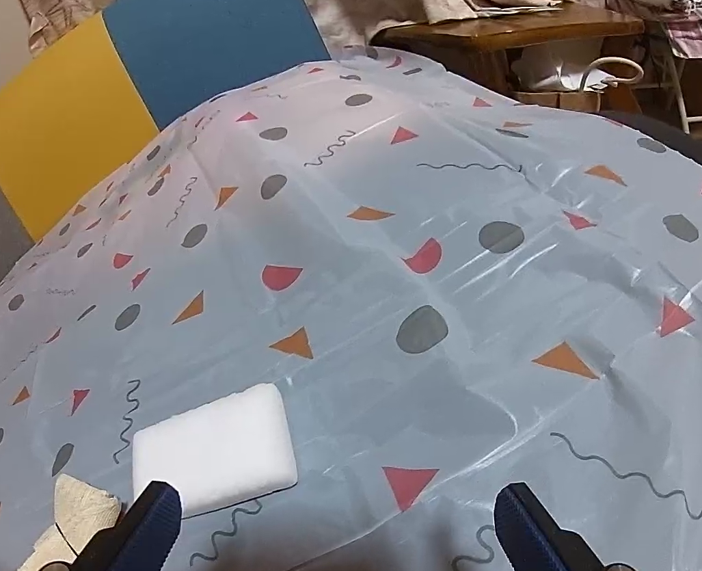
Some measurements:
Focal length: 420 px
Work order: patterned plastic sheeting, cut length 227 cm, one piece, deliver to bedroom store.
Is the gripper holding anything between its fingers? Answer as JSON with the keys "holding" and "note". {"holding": null, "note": "the fingers are open with nothing gripped between them"}
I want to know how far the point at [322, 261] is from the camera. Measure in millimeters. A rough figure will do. 292
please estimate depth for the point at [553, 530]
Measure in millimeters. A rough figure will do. 74
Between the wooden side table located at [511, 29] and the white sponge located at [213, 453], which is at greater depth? wooden side table
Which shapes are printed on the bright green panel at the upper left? There is no green panel there; the panel is plain yellow and blue, with a bit of grey at the edge.
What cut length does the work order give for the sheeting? 227 cm
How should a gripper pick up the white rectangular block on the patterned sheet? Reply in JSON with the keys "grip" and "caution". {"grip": "close gently on two opposite sides of the block", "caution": "avoid squeezing hard, as it may be soft, and avoid pinching the sheet beneath it"}
